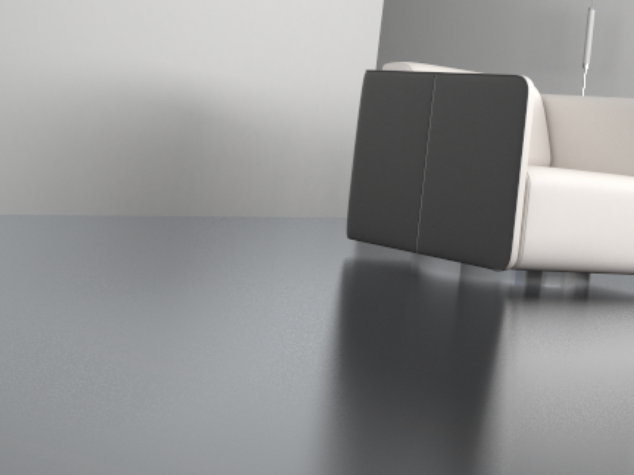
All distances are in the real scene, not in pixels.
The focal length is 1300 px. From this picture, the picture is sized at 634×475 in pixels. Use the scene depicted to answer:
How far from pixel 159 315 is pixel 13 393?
86 cm

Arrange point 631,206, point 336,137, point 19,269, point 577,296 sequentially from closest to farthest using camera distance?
point 19,269
point 577,296
point 631,206
point 336,137

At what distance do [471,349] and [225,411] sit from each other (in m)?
0.92

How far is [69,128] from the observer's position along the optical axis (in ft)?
16.3

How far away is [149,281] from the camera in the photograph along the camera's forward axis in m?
3.25

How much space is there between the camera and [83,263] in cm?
348

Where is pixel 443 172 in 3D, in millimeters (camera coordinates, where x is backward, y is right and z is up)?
(-4252, 415, 211)

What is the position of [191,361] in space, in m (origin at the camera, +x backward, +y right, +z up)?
(-2.24, -0.21, -0.20)

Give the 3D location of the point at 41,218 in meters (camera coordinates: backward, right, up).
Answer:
(-4.77, -0.98, 0.08)

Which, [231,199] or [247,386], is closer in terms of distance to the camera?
[247,386]

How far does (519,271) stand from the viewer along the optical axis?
425 cm

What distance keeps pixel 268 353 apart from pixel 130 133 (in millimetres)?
3031

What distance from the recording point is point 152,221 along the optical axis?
5.18 m

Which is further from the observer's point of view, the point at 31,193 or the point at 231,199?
the point at 231,199

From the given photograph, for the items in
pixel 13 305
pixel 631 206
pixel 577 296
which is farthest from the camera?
pixel 631 206

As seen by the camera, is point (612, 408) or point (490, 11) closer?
point (612, 408)

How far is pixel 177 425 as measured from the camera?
1.76 meters

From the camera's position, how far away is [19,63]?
470cm

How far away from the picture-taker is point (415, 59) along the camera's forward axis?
27.4 feet

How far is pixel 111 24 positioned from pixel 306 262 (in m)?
1.50

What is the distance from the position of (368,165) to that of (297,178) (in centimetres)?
182

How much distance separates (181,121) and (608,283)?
199cm

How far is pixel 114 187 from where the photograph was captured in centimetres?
524
